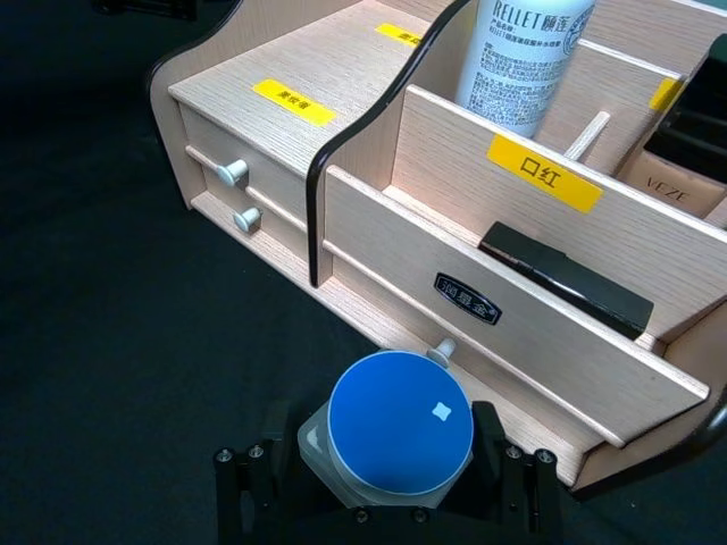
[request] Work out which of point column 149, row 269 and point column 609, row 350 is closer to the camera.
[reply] point column 609, row 350
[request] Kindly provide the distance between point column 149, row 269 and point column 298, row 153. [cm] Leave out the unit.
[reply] 12.2
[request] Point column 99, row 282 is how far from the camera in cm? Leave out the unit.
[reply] 25.5
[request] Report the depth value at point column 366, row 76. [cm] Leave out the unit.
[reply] 25.2
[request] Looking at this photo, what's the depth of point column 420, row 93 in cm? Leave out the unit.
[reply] 20.4
